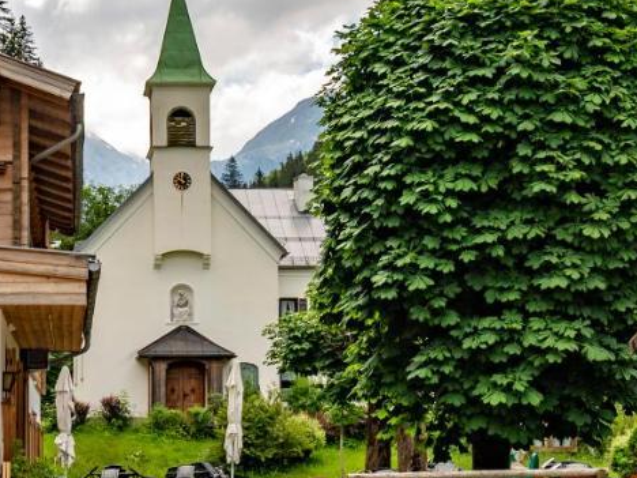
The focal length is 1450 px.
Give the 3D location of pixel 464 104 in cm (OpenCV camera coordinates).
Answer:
(183, -171, 1926)

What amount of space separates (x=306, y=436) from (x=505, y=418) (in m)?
26.5

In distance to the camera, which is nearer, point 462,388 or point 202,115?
point 462,388

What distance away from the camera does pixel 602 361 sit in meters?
18.9

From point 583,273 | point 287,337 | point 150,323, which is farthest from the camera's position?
point 150,323

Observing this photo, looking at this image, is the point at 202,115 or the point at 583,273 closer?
the point at 583,273

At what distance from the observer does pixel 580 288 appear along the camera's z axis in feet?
61.7

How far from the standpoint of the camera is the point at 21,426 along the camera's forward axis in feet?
80.5

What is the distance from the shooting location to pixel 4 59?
21.0 m

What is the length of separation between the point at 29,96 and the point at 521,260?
7.59 m

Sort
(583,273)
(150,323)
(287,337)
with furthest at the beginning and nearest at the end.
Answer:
(150,323) > (287,337) > (583,273)

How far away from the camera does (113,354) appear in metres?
52.7

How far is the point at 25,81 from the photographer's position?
825 inches

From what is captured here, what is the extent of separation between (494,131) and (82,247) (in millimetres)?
44247

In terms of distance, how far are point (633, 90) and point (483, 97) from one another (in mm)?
1997

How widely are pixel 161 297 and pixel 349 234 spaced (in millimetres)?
34599

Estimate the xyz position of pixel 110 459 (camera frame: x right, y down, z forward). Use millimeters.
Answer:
(-6468, 6912, 44923)

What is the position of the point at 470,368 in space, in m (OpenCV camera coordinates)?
(1.94, 1.68, 19.19)

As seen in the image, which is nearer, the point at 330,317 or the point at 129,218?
the point at 330,317

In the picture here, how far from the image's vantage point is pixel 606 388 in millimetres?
19253

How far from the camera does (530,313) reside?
62.6ft

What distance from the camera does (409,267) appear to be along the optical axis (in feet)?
63.5

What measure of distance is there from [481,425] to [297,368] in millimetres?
10990
